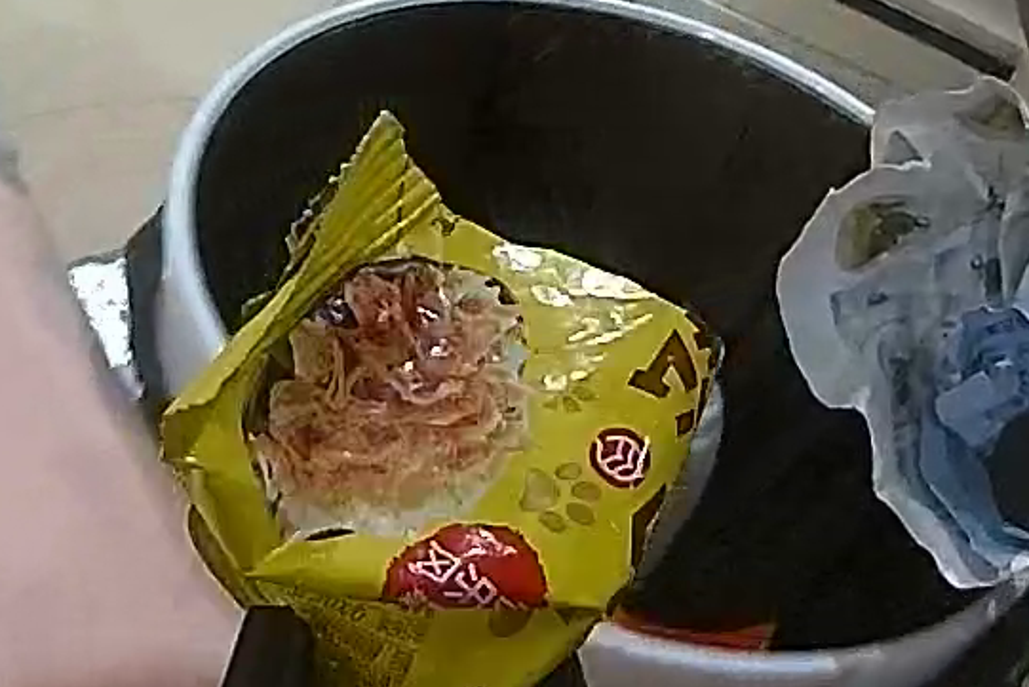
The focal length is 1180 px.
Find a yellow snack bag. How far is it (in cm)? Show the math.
Location: (442, 440)
Endpoints: (200, 379), (581, 637)
Size in the image = √((581 − 200)² + (637 − 379)²) = 460 px
Real size ≈ 4.1 cm
Distance from the camera = focal length × real size / size in the image = 1180 × 4.1 / 460 = 10.5 cm
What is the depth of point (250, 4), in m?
1.199
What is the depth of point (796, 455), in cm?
31.5
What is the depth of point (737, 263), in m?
0.331
